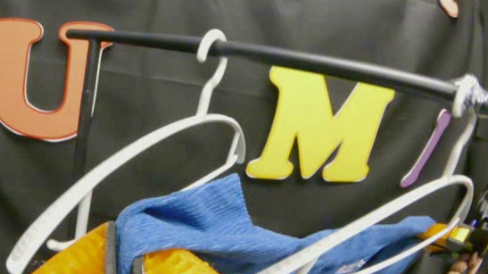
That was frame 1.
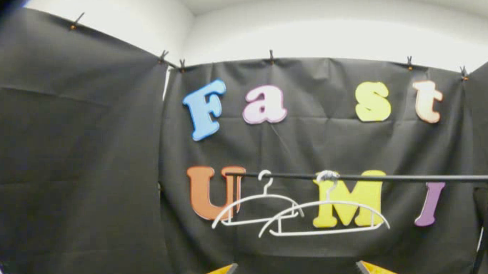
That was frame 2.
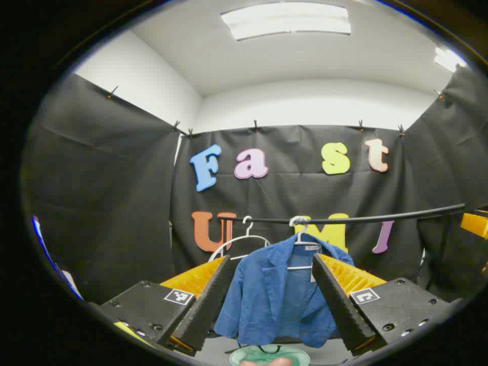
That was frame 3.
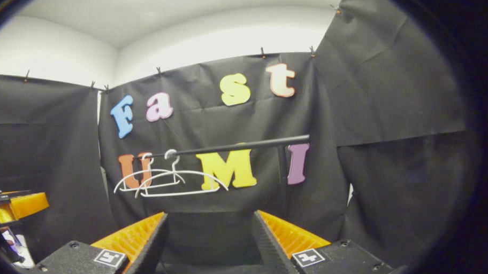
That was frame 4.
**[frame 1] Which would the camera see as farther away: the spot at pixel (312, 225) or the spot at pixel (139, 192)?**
the spot at pixel (312, 225)

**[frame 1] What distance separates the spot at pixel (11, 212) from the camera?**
0.497 meters

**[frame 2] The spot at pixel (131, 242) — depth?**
0.839 meters

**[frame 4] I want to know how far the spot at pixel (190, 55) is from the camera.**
1.487 meters

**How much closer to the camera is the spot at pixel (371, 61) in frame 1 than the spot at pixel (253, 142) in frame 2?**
0.465 meters

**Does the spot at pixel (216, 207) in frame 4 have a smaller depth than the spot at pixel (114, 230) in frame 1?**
no

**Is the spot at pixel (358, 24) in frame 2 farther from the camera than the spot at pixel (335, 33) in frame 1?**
yes

